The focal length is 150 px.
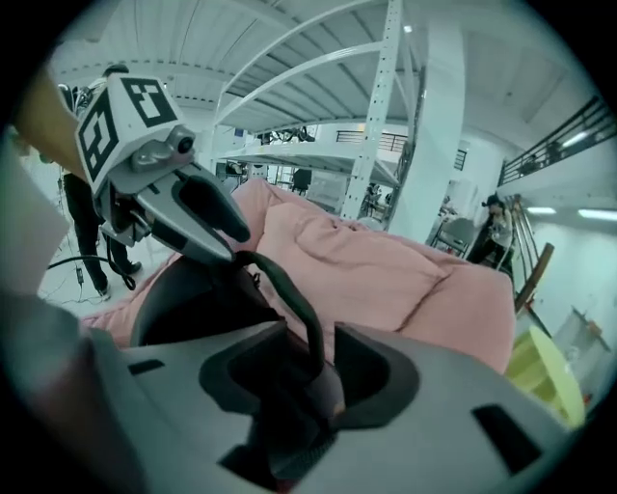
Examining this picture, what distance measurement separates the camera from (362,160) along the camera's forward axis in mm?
369

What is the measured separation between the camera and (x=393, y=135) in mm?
4652

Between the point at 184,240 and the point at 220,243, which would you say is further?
the point at 220,243

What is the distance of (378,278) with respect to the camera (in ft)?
0.683

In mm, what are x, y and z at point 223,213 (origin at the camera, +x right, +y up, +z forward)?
(-102, 41, 154)

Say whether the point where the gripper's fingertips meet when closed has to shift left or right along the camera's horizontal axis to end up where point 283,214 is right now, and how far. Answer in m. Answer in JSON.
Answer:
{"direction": "left", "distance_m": 0.051}

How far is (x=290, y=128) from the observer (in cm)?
131.5

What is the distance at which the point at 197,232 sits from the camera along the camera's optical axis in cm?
10.5

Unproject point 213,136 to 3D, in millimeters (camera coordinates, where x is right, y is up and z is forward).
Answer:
(-1154, 1342, 1297)

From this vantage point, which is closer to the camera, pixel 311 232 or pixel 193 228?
pixel 193 228

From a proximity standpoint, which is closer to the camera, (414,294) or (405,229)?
(414,294)

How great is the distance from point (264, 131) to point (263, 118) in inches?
18.93

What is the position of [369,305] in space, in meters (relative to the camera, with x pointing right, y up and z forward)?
(0.091, -0.087, 0.203)

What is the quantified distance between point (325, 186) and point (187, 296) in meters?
1.742

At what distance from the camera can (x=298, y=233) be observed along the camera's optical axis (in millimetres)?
287

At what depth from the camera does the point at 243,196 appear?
36.4 centimetres

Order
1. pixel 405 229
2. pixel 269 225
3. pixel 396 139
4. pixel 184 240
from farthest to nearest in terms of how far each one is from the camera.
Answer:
pixel 396 139 > pixel 405 229 > pixel 269 225 > pixel 184 240

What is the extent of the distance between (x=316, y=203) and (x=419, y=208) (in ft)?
4.082

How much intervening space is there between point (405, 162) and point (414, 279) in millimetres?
846

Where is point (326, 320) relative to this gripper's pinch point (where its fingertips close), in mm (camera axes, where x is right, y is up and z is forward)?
(34, -65, 115)

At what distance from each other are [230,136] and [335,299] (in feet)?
18.173

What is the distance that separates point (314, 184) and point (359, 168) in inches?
56.30

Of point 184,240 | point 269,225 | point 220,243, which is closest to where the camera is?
point 184,240

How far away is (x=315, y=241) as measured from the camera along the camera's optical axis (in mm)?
266

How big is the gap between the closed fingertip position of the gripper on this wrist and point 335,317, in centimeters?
13.3

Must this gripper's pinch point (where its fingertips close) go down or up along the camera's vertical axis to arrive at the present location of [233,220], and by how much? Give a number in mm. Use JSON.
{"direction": "up", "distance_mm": 86}

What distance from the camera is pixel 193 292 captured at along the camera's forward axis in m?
0.111
